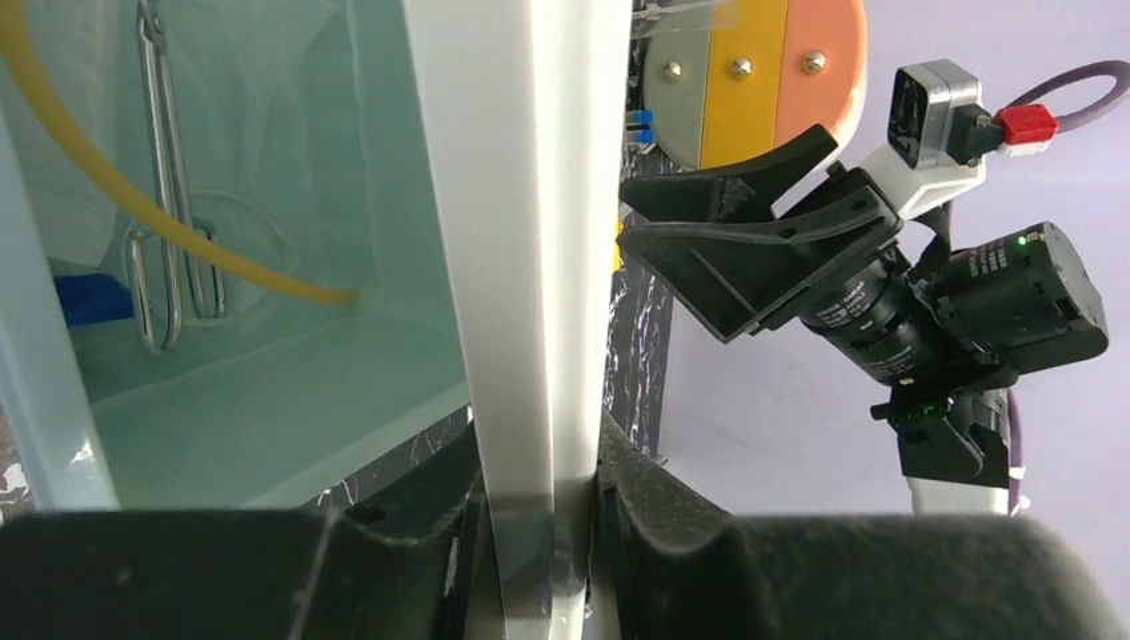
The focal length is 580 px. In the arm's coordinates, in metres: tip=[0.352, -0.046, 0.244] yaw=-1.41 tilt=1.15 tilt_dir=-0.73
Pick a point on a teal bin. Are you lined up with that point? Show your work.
Teal bin: at (296, 386)
Spot straight below the gripper: (119, 298)
Gap right in the image ~ 0.030 m
Gap up in the image ~ -0.036 m
Image right, in the arm's axes = (cos(yaw), sin(yaw)) = (cos(-1.41), sin(-1.41)) = (0.160, -0.987)
Image up, in the arm's axes = (-sin(yaw), cos(yaw)) = (0.987, 0.160)
Move = gap right * image right + gap up * image up = 0.030 * (0.160, -0.987) + (-0.036) * (0.987, 0.160) = (-0.031, -0.035) m
New position = tip + move = (0.352, -0.046) + (-0.031, -0.035) = (0.321, -0.081) m
Distance to move = sqrt((-0.031)**2 + (-0.035)**2) = 0.047 m
Lined up (within 0.02 m)? 0.047 >= 0.02, so no
